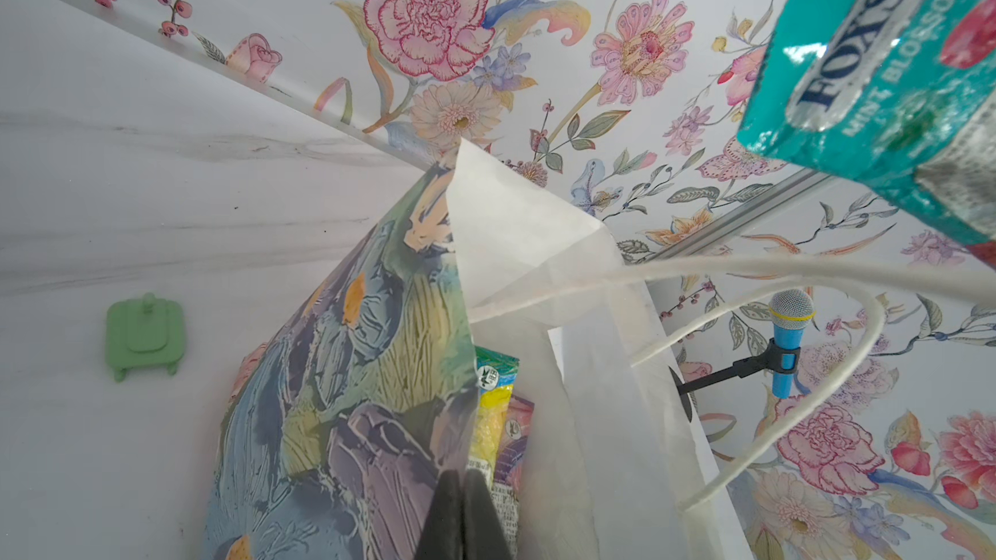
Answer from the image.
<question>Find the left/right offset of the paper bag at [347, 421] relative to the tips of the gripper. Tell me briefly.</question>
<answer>From here, 1.4 inches to the left.</answer>
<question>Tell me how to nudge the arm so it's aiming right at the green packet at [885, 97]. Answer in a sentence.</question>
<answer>I'd say 5.1 inches to the right and 3.2 inches up.</answer>
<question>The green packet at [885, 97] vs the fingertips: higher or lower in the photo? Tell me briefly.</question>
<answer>The green packet at [885, 97] is higher in the photo.</answer>
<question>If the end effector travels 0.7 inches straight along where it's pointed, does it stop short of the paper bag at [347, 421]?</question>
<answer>yes</answer>
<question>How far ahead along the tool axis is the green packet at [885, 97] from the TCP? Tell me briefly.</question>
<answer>Close to 2.5 inches.</answer>
